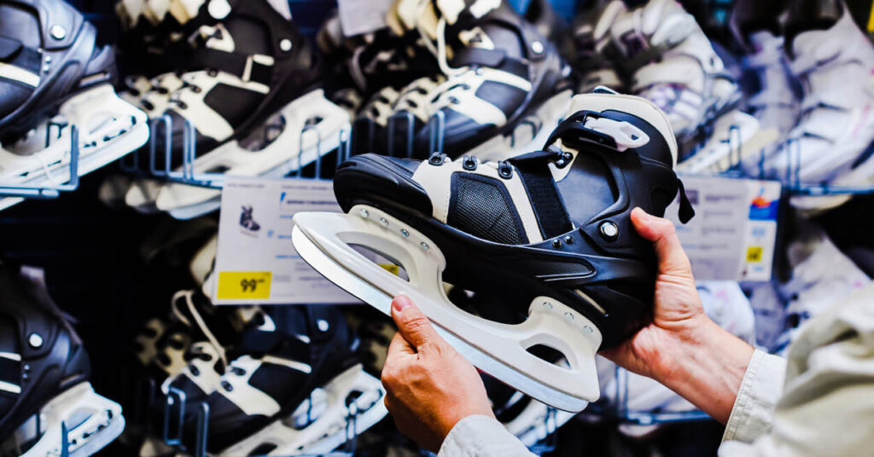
(1) What's the range from the camera to the shirt cuff at pixel x=756, y=398, in cm? Tell me briefly.
Solution: Depth: 72.7 centimeters.
(2) Give me a length estimate for the white skate shell at pixel x=444, y=315. Answer in cm. Tell me briefly.
Solution: Roughly 28.3 centimeters at its longest.
(3) In the real world, how long is the skate boot at pixel x=515, y=240, in cm? Tell me briefly.
Solution: 31.6 centimeters or so.
(4) Could you tell me the width of the white skate shell at pixel x=444, y=315, in cm? Tell me briefly.
Solution: About 5.8 centimeters, judging by the image.
